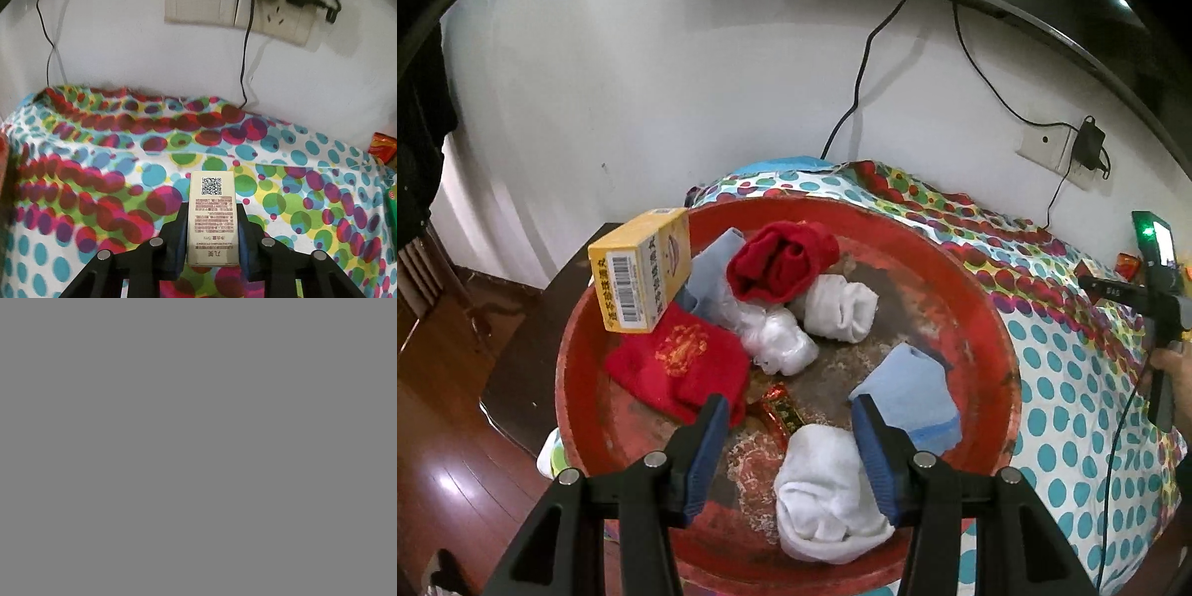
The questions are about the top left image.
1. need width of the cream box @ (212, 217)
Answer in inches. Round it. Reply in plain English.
Width-wise, the cream box @ (212, 217) comes in at 1 inch.
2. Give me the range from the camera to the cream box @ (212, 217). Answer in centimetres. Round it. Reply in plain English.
Relative to the camera, the cream box @ (212, 217) sits at a depth of 10 centimetres.
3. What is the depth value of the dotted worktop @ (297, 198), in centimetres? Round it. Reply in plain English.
The depth of the dotted worktop @ (297, 198) is 17 centimetres.
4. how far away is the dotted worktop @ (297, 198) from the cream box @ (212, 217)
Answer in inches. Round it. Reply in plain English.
A string stretched from the cream box @ (212, 217) to the dotted worktop @ (297, 198) would measure 4 inches.
